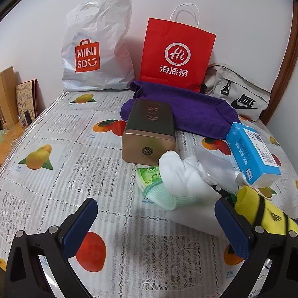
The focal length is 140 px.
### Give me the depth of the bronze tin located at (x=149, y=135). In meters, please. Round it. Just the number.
0.20

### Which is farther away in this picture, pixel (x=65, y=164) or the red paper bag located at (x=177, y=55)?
red paper bag located at (x=177, y=55)

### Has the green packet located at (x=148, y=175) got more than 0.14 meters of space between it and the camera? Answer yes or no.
Yes.

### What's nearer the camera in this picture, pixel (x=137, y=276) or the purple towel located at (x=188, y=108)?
pixel (x=137, y=276)

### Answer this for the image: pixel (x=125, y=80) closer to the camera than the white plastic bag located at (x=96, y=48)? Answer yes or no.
No.

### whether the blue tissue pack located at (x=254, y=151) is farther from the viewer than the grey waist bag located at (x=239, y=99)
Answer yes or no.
No.

